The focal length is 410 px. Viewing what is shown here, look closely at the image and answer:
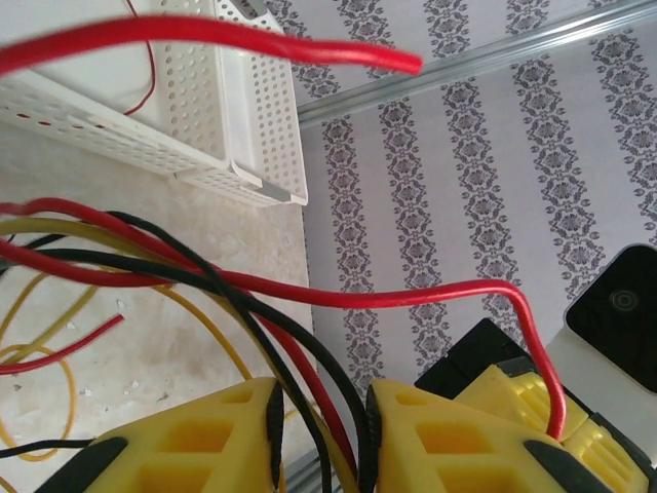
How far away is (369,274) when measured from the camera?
816 millimetres

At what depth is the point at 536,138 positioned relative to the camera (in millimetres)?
745

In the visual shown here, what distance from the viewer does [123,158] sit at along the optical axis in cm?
37.9

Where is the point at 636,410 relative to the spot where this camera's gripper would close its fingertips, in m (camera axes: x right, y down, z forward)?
(0.117, 0.026, 0.055)

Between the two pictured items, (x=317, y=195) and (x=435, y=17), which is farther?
(x=317, y=195)

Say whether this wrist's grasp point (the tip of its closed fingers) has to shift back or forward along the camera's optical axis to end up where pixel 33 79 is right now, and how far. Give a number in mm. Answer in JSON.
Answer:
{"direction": "forward", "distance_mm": 139}

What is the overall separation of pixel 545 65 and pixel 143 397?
0.863 m

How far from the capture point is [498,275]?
726mm

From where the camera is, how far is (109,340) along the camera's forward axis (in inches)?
13.51

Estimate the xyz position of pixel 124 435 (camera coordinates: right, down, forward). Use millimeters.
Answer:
(-32, 30, 65)

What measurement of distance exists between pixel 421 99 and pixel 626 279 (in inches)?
30.78

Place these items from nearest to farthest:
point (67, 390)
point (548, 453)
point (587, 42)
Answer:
point (548, 453) < point (67, 390) < point (587, 42)

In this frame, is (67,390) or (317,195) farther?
(317,195)

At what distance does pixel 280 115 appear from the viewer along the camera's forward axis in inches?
25.26

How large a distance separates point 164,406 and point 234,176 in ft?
0.817

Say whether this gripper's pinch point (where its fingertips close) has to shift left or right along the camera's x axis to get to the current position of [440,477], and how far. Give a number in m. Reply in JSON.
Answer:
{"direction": "right", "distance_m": 0.016}

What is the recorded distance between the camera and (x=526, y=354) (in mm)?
162

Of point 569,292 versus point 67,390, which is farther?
point 569,292

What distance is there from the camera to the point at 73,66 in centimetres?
35.4

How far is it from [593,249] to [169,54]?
0.707 meters

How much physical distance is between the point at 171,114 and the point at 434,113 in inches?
22.48

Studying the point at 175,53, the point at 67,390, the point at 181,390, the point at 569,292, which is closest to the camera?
the point at 67,390

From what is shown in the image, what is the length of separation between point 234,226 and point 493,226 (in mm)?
475

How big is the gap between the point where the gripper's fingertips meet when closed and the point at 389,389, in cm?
1.8

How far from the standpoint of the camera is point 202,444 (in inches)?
2.89

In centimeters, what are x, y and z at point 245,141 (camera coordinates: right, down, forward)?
(-11.9, -17.0, 63.3)

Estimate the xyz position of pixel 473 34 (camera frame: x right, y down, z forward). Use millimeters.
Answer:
(287, -407, 755)
